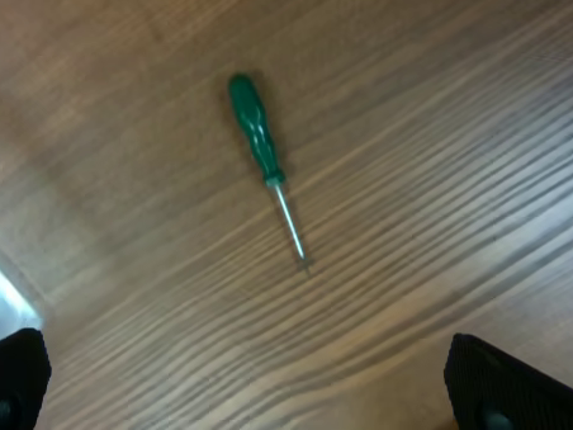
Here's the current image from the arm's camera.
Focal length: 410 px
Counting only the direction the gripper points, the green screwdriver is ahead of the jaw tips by 186 mm.
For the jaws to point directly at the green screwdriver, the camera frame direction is up.
